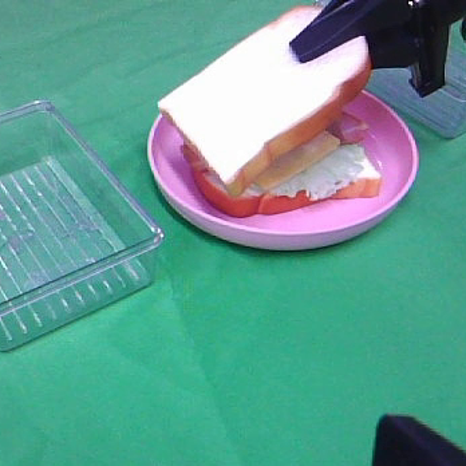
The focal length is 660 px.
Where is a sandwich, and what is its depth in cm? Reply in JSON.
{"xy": [273, 146], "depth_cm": 45.9}
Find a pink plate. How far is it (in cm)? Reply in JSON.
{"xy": [320, 224], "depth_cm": 50.1}
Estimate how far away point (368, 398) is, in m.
0.410
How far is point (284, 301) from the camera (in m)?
0.461
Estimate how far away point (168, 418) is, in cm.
40.4
